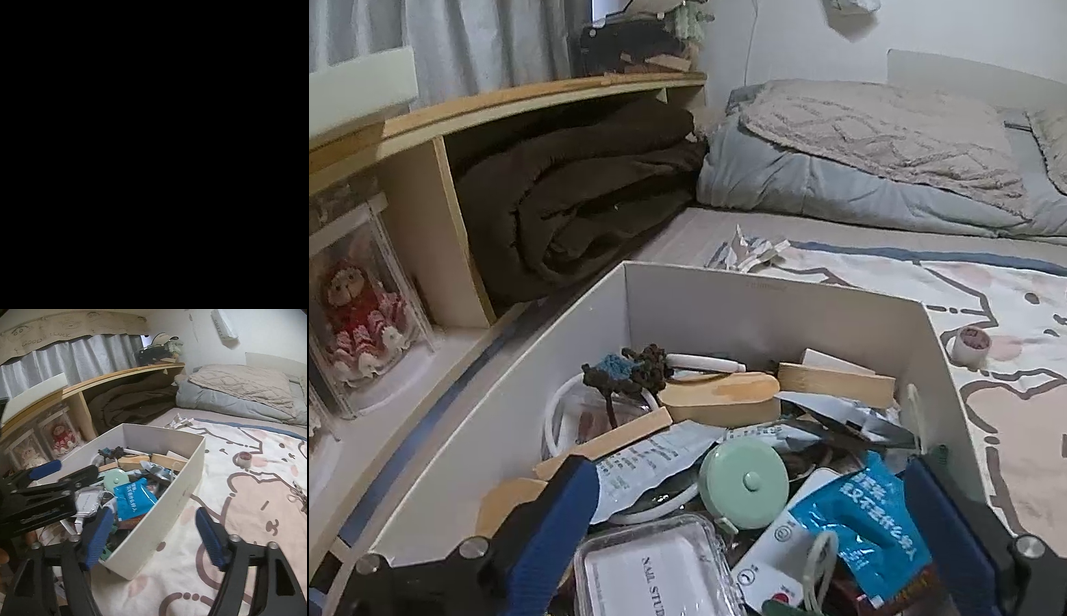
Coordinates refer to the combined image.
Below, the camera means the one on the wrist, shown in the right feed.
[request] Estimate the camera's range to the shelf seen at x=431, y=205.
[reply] 42.3 cm.
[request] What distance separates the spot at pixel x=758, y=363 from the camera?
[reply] 37.5 cm.
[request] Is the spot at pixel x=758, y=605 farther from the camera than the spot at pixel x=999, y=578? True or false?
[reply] True.
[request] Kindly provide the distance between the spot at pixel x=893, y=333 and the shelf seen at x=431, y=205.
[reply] 50.9 cm.
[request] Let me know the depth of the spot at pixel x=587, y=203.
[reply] 54.4 cm.
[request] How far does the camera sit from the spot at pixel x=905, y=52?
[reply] 95.7 cm.
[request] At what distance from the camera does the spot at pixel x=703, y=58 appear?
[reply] 117.5 cm.
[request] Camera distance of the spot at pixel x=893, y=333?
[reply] 32.0 cm.
